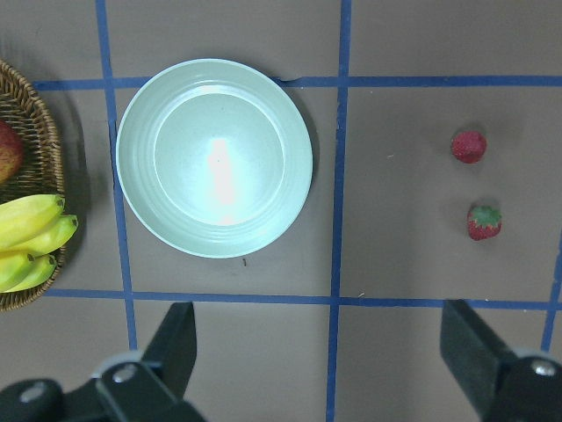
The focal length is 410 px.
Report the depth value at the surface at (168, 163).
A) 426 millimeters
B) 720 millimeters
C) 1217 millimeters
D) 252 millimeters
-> A
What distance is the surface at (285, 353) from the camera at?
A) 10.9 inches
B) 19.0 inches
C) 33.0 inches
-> B
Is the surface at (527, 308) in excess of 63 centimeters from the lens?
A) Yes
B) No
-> B
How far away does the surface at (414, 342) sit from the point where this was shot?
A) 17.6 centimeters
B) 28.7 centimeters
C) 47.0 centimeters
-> C
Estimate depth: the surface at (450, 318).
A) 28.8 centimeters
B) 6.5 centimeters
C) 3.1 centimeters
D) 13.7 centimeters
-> D
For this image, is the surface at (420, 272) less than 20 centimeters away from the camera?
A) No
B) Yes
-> A
